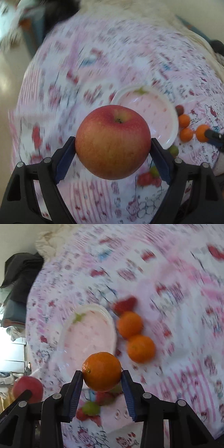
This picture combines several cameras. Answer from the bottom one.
[request] Of point (72, 322) and the plate located at (106, 315), which is a longer way from the camera?
[reply] point (72, 322)
[request] Distance of point (12, 283) from the lens?
[reply] around 832 millimeters
[request] Say the depth of point (164, 372).
[reply] around 154 millimeters
[request] depth of point (118, 288)
[reply] around 237 millimeters
[request] In terms of distance to the camera, which is greater: point (161, 407) or point (188, 300)?
[reply] point (188, 300)
[request] Distance of point (45, 352) from the lens?
[reply] around 393 millimeters
